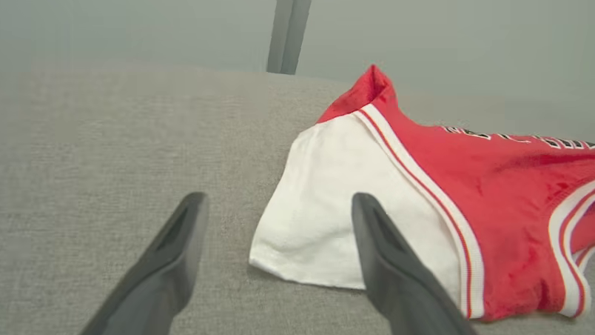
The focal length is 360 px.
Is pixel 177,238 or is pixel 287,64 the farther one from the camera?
pixel 287,64
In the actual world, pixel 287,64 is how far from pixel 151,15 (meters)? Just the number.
0.290
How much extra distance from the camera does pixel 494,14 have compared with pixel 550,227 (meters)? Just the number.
0.596
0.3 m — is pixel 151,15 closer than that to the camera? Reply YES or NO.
NO
